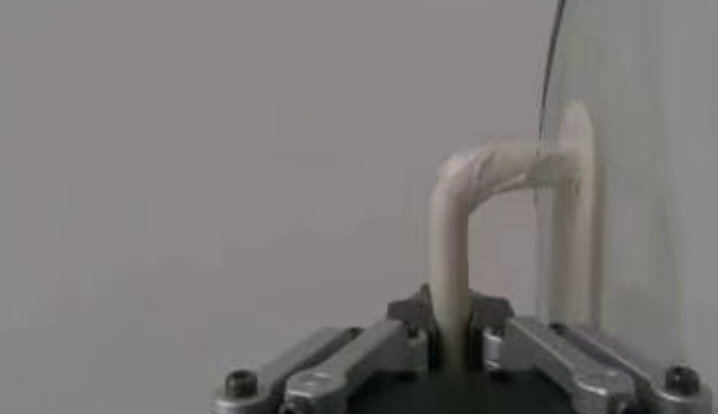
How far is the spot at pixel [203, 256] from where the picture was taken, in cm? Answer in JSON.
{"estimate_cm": 49.8}
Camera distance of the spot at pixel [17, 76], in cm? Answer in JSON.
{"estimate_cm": 48.0}
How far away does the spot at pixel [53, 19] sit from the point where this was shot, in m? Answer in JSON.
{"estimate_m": 0.471}
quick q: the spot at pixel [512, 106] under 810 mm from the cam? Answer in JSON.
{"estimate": true}
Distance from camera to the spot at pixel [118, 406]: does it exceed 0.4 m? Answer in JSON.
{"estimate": true}
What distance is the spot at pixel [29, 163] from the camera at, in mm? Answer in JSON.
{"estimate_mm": 492}
